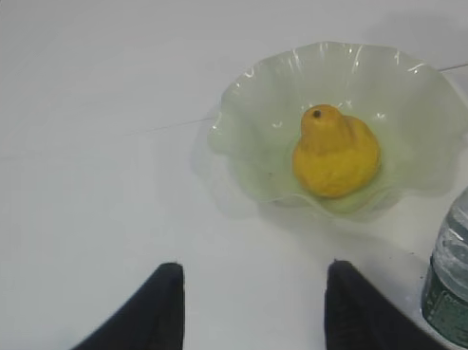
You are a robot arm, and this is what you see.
What's nearer the fingertips, the yellow pear or the pale green plate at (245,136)? the yellow pear
